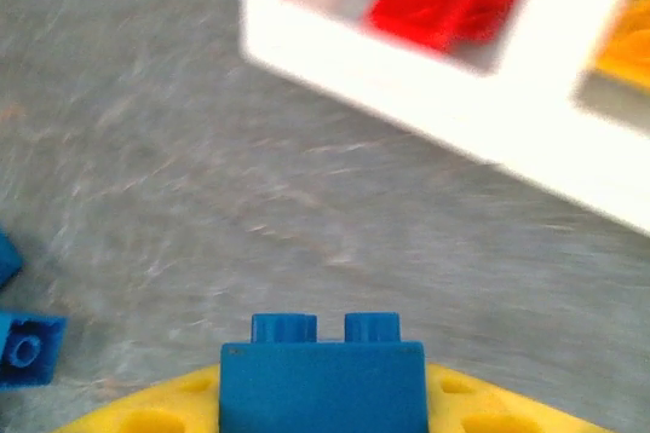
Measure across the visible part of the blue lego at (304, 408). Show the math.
True span ≈ 3.1 cm
Endpoints: (219, 408), (426, 408)
Span in the image = 426 - 219 = 207 px
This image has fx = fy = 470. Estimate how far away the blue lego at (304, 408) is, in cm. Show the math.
Distance from the camera = focal length * true span / span in the image = 470 * 3.1 / 207 = 7.0 cm
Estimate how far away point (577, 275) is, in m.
0.179
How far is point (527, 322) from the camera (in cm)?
18.0
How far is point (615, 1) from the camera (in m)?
0.128
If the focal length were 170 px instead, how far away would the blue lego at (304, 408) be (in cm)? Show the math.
Distance from the camera = focal length * true span / span in the image = 170 * 3.1 / 207 = 2.5 cm
